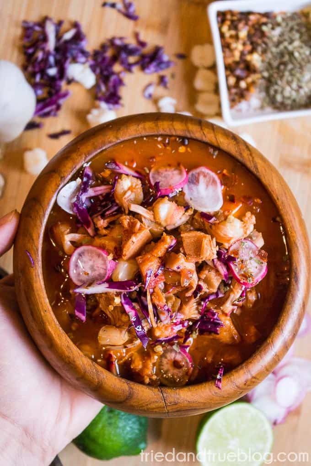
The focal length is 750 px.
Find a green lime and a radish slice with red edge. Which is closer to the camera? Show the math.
Green lime: at (114, 435), depth: about 49.3 cm
Radish slice with red edge: at (90, 265), depth: about 39.6 cm
Comparison: 39.6 < 49.3
Closer to the camera: radish slice with red edge
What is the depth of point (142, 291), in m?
0.397
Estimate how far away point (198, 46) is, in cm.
53.0
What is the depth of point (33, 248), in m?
0.398
